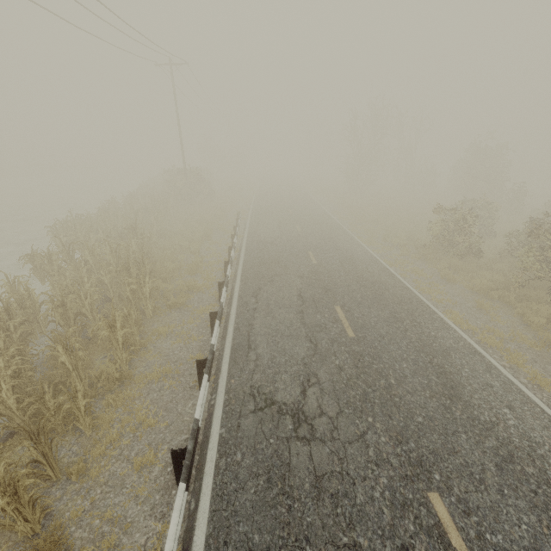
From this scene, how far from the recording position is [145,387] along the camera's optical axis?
6594 millimetres

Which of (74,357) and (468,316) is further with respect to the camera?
(468,316)

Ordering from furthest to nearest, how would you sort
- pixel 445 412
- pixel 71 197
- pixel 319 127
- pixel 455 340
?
pixel 319 127 → pixel 71 197 → pixel 455 340 → pixel 445 412

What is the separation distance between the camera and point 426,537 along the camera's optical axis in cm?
392

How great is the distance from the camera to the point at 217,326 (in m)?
7.24

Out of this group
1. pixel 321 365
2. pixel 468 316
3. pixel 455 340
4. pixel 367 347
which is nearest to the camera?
pixel 321 365

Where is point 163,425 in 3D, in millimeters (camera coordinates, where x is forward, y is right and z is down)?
(5691, -2321, 3104)

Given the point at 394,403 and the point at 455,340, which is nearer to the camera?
the point at 394,403

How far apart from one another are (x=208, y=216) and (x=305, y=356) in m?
16.7

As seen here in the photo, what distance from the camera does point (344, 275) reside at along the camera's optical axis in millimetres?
12305

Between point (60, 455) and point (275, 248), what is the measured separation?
1214 cm

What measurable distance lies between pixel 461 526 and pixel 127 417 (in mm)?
6114

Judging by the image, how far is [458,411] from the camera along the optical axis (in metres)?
5.90

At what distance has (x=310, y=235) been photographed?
17984 millimetres

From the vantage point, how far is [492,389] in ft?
21.5

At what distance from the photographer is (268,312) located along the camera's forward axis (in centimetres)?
940

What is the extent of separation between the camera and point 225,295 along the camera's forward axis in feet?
30.1

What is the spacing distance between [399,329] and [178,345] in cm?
675

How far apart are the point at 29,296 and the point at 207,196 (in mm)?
24452

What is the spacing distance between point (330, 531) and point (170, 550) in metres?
2.21

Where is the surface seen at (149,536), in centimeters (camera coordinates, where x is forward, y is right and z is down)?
(407, -186, 386)

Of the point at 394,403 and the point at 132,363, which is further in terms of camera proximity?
the point at 132,363
